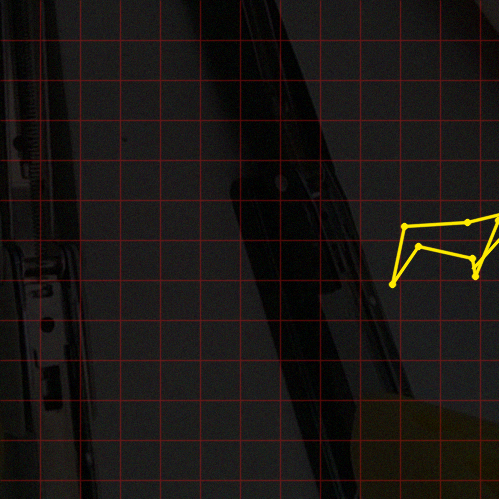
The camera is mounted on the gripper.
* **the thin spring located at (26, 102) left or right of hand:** left
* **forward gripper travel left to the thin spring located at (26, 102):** 8.6 cm
